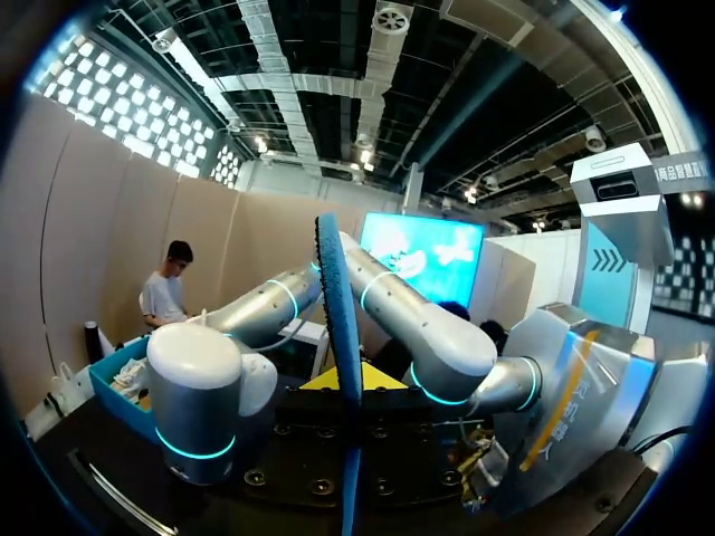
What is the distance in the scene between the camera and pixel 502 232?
21.797ft

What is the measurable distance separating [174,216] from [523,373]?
9.384ft

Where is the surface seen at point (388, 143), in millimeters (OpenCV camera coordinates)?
(856, -3420, 5523)

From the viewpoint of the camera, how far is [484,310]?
218.5 centimetres

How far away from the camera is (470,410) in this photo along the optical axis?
1.066 ft

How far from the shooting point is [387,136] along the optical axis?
5.267 m

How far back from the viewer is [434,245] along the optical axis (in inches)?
67.08

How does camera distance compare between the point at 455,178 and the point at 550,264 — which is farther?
the point at 455,178

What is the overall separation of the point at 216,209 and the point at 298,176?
5.478 m

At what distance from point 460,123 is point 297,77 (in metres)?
2.959

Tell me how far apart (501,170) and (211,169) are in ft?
25.099

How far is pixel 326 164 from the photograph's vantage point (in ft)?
21.696

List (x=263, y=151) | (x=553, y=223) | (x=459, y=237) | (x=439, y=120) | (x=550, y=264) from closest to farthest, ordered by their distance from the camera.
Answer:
(x=459, y=237) < (x=550, y=264) < (x=439, y=120) < (x=553, y=223) < (x=263, y=151)

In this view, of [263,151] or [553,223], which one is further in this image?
[263,151]

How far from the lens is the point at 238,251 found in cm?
249.2

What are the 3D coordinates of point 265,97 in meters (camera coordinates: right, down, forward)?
(-2.002, -3.893, 3.884)

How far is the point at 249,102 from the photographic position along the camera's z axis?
159.05 inches

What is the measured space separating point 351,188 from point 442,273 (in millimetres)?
6283

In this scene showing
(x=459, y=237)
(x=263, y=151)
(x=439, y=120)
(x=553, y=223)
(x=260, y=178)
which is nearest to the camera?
(x=459, y=237)

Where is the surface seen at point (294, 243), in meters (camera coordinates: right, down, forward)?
(-0.646, -0.309, 2.423)

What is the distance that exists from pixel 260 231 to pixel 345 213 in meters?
0.972

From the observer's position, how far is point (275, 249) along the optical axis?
2446 mm
